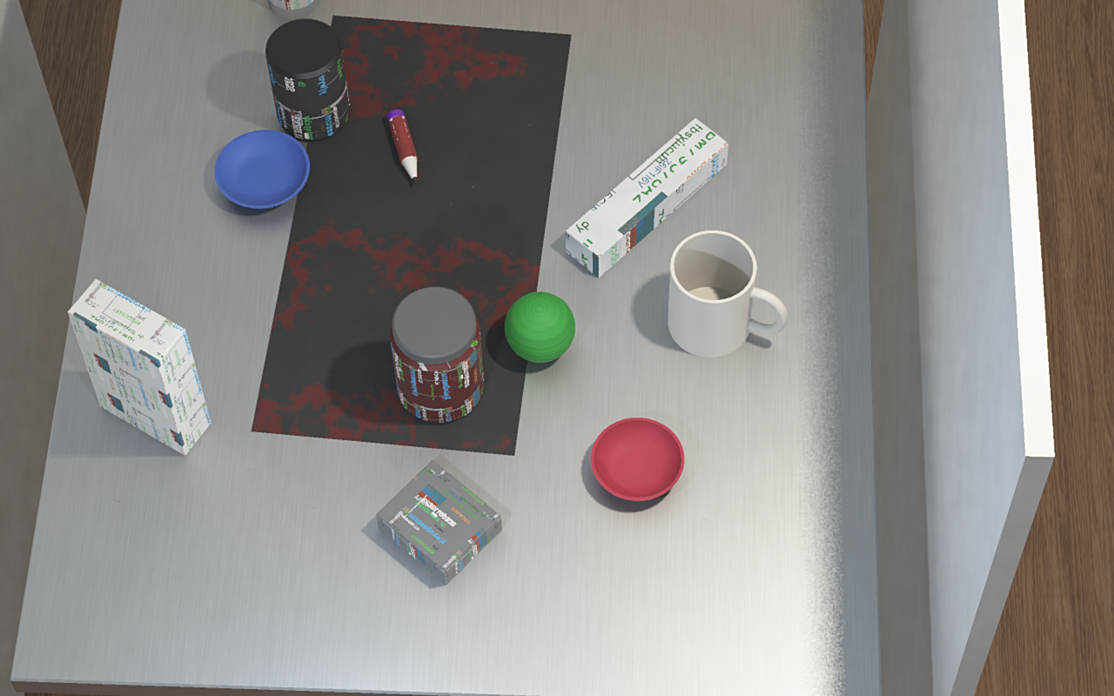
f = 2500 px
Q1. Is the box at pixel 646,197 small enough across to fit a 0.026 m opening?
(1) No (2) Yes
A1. 1

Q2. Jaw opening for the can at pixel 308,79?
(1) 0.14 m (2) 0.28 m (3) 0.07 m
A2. 3

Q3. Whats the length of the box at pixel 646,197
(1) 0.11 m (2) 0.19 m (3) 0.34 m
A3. 2

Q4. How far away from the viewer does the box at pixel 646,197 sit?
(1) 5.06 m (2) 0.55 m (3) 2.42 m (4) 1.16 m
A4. 3

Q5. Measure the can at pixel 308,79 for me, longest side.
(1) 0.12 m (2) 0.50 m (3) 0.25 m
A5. 1

